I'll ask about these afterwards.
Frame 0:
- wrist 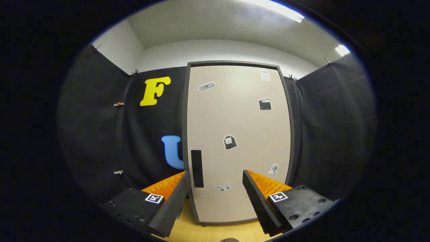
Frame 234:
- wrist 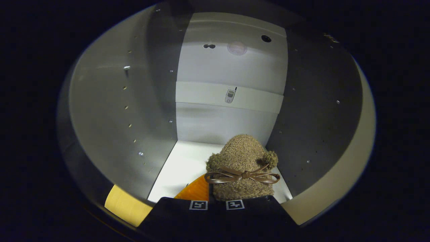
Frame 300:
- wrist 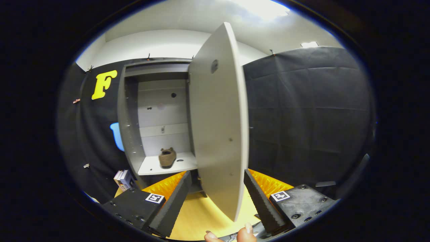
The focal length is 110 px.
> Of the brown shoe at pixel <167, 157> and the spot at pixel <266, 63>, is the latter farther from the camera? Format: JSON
{"value": true}
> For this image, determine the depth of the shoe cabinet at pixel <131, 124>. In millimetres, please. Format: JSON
{"value_mm": 451}
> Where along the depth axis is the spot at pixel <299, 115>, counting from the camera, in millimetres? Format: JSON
{"value_mm": 688}
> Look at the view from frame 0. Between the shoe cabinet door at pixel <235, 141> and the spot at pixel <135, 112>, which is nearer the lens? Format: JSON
{"value": "shoe cabinet door at pixel <235, 141>"}
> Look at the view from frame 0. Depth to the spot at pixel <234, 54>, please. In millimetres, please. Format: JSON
{"value_mm": 977}
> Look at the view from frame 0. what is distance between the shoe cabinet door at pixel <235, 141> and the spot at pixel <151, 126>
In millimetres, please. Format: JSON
{"value_mm": 662}
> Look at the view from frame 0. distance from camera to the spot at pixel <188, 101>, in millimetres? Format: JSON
{"value_mm": 323}
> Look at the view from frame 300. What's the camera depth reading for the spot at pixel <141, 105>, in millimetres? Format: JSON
{"value_mm": 598}
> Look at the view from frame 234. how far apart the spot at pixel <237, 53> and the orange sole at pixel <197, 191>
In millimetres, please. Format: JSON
{"value_mm": 361}
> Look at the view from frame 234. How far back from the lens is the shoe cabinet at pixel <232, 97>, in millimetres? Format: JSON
{"value_mm": 312}
